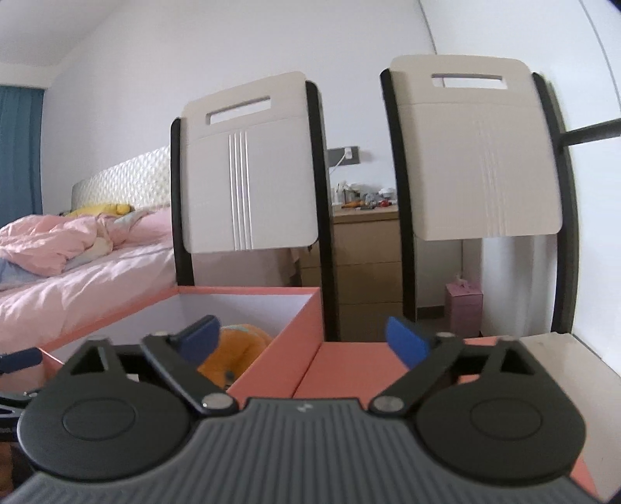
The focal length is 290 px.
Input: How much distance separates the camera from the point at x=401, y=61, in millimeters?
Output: That's 418 millimeters.
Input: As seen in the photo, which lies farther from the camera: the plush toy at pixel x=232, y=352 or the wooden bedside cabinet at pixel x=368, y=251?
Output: The wooden bedside cabinet is more distant.
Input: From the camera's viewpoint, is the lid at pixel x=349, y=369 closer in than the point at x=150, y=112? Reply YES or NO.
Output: YES.
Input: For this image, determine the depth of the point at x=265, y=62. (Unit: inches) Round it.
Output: It's 52 inches away.
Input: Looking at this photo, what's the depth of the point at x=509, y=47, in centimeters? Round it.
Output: Estimated at 43 centimeters.
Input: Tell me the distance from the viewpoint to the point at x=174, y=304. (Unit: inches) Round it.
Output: The camera is 21 inches from the point at x=174, y=304.
